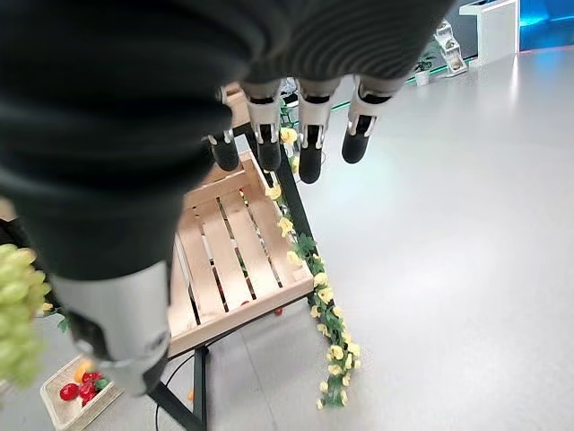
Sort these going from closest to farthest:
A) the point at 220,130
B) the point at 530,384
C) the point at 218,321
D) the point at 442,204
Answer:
1. the point at 220,130
2. the point at 218,321
3. the point at 530,384
4. the point at 442,204

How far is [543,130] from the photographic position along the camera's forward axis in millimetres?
1570

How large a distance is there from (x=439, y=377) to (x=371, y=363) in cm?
17.4

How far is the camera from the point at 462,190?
53.88 inches

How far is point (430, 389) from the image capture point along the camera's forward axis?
2.463 feet

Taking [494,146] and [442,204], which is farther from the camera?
[494,146]

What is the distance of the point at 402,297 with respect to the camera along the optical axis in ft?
3.255

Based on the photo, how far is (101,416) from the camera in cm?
100.3

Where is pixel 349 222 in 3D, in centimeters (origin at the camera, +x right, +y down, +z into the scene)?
(39.6, -3.7, 147.3)

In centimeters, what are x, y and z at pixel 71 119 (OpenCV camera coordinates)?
(-3.3, -1.8, 4.6)

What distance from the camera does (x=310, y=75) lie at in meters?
0.089

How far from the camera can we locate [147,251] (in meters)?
0.061

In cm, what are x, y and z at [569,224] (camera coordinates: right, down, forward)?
(105.4, -1.6, 99.5)

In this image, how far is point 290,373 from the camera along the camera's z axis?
0.907 meters

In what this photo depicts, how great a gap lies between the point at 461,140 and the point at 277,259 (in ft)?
5.598

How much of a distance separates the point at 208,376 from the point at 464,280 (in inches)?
36.79

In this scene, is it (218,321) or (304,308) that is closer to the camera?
(218,321)

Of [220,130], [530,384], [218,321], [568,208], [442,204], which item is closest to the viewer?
[220,130]

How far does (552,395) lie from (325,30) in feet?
3.207

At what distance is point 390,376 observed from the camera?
0.804 m

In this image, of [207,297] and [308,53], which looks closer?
[308,53]

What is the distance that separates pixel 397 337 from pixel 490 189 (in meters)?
0.909

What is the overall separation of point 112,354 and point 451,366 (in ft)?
3.093
